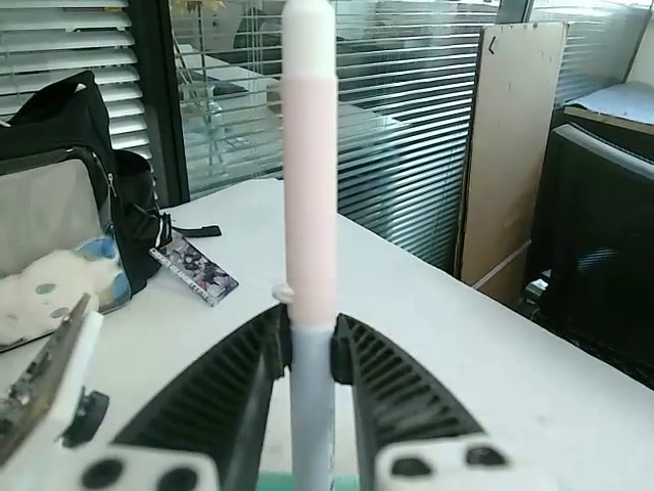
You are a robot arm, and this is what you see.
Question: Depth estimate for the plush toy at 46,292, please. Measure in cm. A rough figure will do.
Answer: 44 centimeters.

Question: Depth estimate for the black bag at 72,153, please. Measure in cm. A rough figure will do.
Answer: 42 centimeters.

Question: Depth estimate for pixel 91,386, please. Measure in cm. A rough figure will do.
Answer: 42 centimeters.

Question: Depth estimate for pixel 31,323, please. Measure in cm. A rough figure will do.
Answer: 44 centimeters.

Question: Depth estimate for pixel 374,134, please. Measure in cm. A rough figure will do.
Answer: 103 centimeters.

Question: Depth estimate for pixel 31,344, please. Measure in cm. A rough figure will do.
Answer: 46 centimeters.

